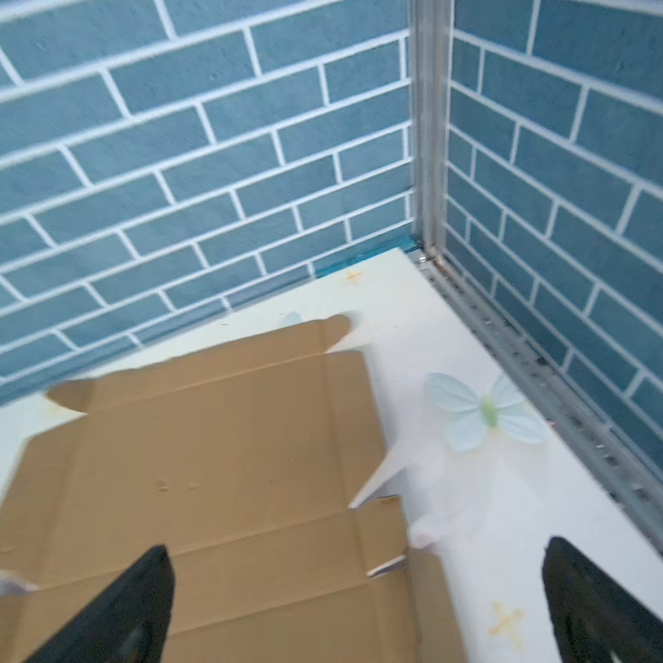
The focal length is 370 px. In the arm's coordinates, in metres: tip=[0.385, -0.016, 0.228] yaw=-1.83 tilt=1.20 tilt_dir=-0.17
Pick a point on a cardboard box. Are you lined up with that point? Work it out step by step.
Cardboard box: pixel (224, 447)
Spot straight below the gripper: (422, 645)
Offset right in the picture ≈ -0.173 m
Offset up in the picture ≈ 0.151 m
Picture right, in the arm's axes = (cos(yaw), sin(yaw)) = (cos(-1.83), sin(-1.83)) = (-0.256, -0.967)
Picture up, in the arm's axes = (-sin(yaw), cos(yaw)) = (0.967, -0.256)
Move = offset right × picture right + offset up × picture up = -0.173 × (-0.256, -0.967) + 0.151 × (0.967, -0.256) = (0.190, 0.129) m
Goal = tip + move = (0.385, -0.016) + (0.190, 0.129) = (0.575, 0.113) m
Distance to move = √(0.190² + 0.129²) = 0.230 m
Lined up (within 0.02 m)? 0.230 ≥ 0.02, so no
